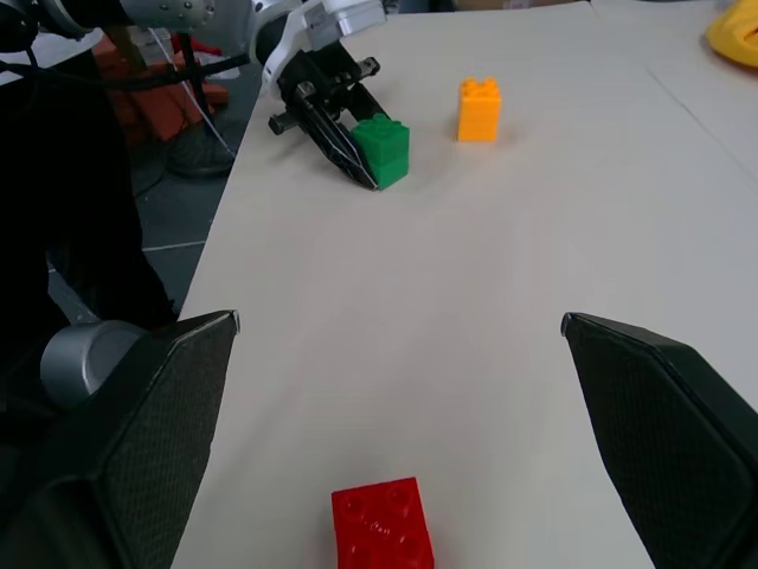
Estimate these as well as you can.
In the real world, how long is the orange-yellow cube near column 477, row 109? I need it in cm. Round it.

5

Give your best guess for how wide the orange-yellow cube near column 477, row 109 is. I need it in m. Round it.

0.03

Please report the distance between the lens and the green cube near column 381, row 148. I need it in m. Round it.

0.32

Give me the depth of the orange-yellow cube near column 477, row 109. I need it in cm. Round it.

36

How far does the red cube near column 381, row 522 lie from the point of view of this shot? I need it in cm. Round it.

15

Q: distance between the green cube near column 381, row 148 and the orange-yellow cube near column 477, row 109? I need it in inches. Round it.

4

